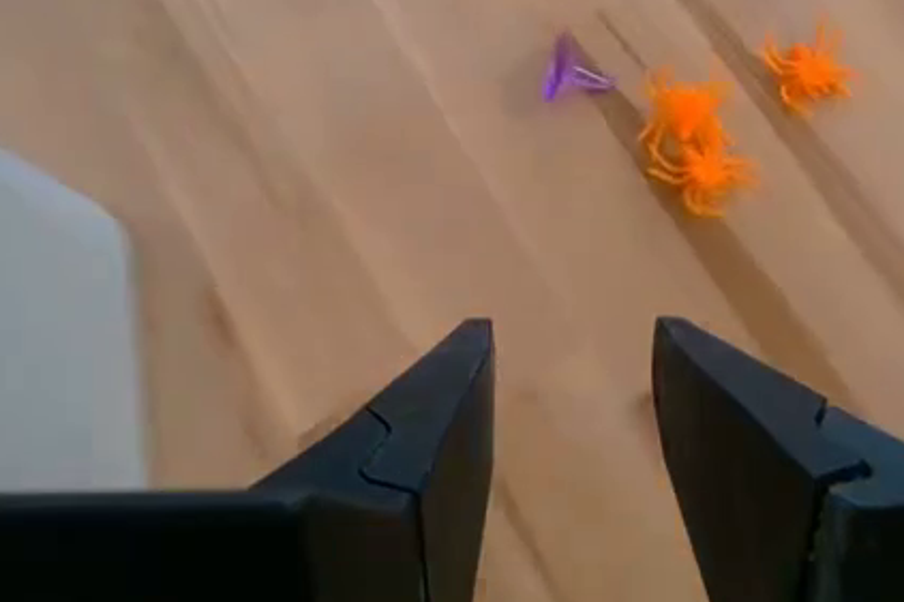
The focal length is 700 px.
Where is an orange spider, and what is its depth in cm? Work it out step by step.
Position in the image: (686, 101)
Edge pixels: (653, 116), (721, 126)
Apparent span = √((721 − 653)² + (126 − 116)²) = 69 px
Real span ≈ 2.2 cm
Distance from the camera = focal length × real span / apparent span = 700 × 2.2 / 69 = 22.3 cm
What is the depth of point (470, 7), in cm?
23.4
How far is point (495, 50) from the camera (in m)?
0.23
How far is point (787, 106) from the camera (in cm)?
22.4
